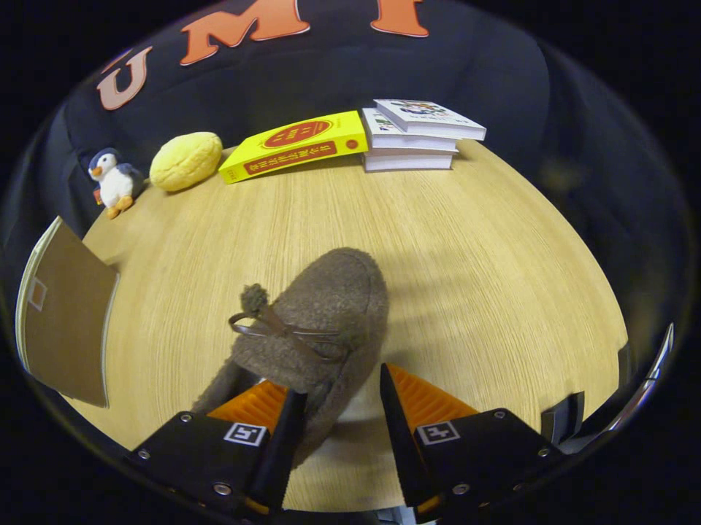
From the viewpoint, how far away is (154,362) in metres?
0.176

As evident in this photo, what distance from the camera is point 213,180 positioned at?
1.293 ft

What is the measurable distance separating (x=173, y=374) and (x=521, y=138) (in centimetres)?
95.6

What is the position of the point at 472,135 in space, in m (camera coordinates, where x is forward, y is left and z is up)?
(0.306, -0.204, 0.245)

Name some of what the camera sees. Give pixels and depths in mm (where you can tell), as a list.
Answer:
- fuzzy brown shoe (323, 313)
- wooden table (477, 262): 240 mm
- yellow book (294, 146): 321 mm
- small penguin plush (115, 182)
- flat brown panel (64, 313)

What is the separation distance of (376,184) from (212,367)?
0.335m

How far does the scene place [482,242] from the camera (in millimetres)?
259

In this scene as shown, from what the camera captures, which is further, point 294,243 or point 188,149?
point 188,149

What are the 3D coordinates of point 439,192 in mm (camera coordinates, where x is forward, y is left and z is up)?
(318, -130, 117)

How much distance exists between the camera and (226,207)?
332 millimetres

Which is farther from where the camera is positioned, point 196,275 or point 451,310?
point 196,275

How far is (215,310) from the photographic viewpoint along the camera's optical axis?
21.9 cm

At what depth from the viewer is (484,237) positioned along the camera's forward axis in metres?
0.263

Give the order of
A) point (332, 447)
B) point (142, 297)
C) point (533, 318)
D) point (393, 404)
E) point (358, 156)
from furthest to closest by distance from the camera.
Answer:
point (358, 156) → point (142, 297) → point (533, 318) → point (332, 447) → point (393, 404)

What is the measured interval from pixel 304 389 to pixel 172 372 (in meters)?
0.182

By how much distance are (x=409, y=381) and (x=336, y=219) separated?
231mm

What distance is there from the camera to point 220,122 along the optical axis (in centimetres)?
48.0

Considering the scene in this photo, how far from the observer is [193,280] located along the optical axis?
0.249 meters
